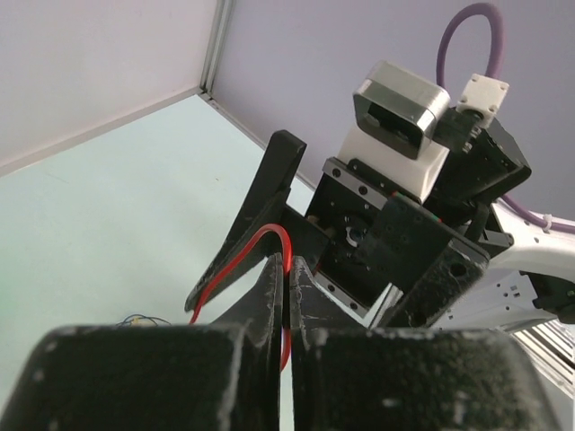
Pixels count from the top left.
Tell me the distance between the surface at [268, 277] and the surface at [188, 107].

881 mm

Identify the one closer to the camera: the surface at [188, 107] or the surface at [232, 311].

the surface at [232, 311]

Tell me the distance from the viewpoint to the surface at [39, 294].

545 mm

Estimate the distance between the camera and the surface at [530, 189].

691 mm

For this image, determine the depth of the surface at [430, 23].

630 mm

